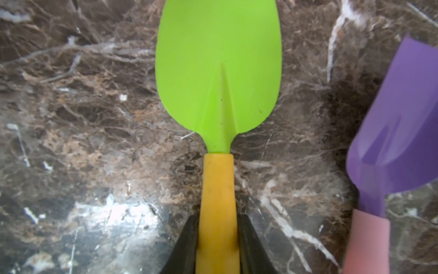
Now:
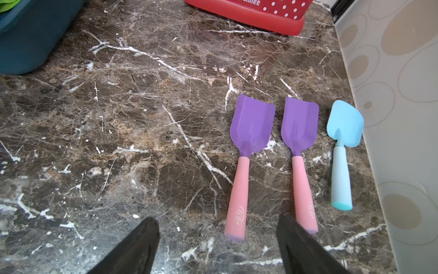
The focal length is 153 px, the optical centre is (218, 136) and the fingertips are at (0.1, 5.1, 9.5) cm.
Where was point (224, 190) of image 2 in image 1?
[317, 272]
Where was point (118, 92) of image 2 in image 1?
[39, 47]
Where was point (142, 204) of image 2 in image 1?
out of view
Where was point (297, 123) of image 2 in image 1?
out of view
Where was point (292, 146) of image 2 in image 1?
out of view
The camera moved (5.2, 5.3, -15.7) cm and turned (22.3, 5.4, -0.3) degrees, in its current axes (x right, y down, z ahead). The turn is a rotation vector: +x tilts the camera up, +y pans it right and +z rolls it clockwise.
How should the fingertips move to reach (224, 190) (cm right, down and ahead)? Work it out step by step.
Same point in image 1: (317, 272)
Lens distortion: small
Corrected for the turn = (317, 272) rotated by (-22.3, -5.4, 0.3) degrees = (352, 426)
Parallax in y = 426 - 190 = 236 px
Pixels from centre = 426 - 136 = 290 px
Depth = (focal length · move down - pixels from centre · move ahead) / parallax = (153 · 5.3 - 290 · (-15.7)) / 236 = (810.9 - (-4553)) / 236 = 5363.9 / 236 = 22.7 cm
Right of the camera ≈ 1.0 cm
Down from the camera ≈ 7.4 cm
Offset = (right, down, depth) - fingertips = (1.0, 7.4, 22.7) - (0.1, 5.1, 9.5) = (0.9, 2.3, 13.2) cm
Between the fingers? no
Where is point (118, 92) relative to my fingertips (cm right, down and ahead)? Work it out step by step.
Same point in image 1: (39, 47)
Lens distortion: small
Corrected for the turn = (39, 47) rotated by (-22.3, -5.4, 0.3) degrees = (31, 108)
Parallax in x = 31 - 118 = -87 px
Pixels from centre = 31 - 218 = -187 px
Depth = (focal length · move right - pixels from centre · move ahead) / parallax = (153 · 5.2 - (-187) · (-15.7)) / (-87) = (795.6 - 2935.9) / (-87) = -2140.3 / (-87) = 24.6 cm
Right of the camera ≈ -16.1 cm
Down from the camera ≈ -6.5 cm
Offset = (right, down, depth) - fingertips = (-16.1, -6.5, 24.6) - (0.1, 5.1, 9.5) = (-16.2, -11.6, 15.1) cm
Between the fingers? no
